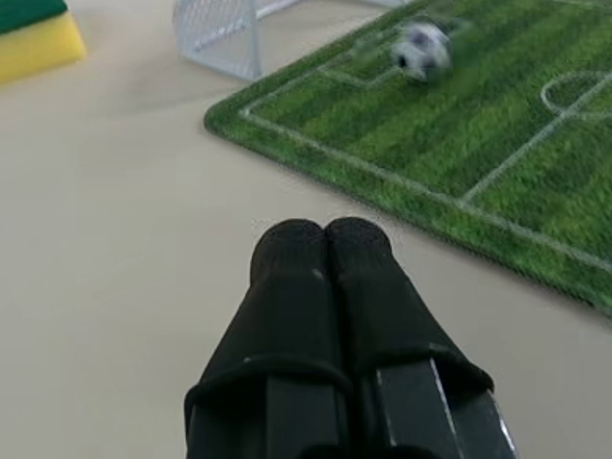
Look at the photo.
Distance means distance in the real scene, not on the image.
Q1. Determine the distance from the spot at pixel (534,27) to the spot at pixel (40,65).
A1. Roughly 267 millimeters

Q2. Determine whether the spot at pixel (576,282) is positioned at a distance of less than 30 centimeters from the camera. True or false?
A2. True

